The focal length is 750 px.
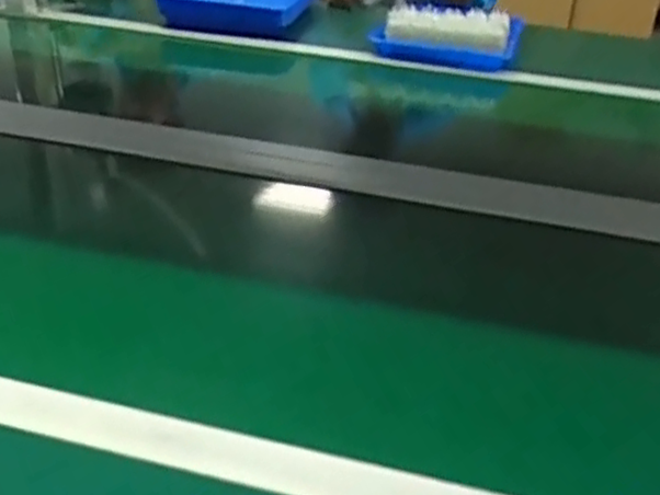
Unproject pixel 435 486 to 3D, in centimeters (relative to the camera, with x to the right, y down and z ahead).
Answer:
(6.6, 15.0, 47.3)

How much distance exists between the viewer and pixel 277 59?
1.537 meters

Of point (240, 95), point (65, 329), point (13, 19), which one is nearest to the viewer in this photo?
point (65, 329)

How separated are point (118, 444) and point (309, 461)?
12.6cm

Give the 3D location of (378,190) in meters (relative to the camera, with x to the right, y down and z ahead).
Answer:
(0.065, -0.077, 1.004)

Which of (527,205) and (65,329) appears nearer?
(65,329)

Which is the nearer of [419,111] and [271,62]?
[271,62]

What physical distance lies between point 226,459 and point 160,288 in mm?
294

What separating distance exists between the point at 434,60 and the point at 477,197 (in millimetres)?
511

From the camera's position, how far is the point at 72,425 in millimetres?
502

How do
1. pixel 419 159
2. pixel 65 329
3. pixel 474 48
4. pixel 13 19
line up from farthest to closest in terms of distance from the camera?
pixel 419 159 > pixel 13 19 > pixel 474 48 > pixel 65 329

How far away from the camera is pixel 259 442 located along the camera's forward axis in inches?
19.72

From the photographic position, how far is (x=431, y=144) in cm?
201.2

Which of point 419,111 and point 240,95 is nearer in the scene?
point 419,111

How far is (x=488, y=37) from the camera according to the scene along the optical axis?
1353 mm

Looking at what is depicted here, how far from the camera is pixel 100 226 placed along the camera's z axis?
191.9 centimetres

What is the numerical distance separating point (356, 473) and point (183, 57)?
4.026 feet

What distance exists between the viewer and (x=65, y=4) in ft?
5.154

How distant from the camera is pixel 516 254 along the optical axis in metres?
0.863

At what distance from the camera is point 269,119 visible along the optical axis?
93.29 inches

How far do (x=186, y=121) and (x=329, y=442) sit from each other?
6.218 feet

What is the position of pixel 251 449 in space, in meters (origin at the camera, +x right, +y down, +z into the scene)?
(-0.052, 0.134, 0.498)

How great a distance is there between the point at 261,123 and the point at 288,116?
145 mm
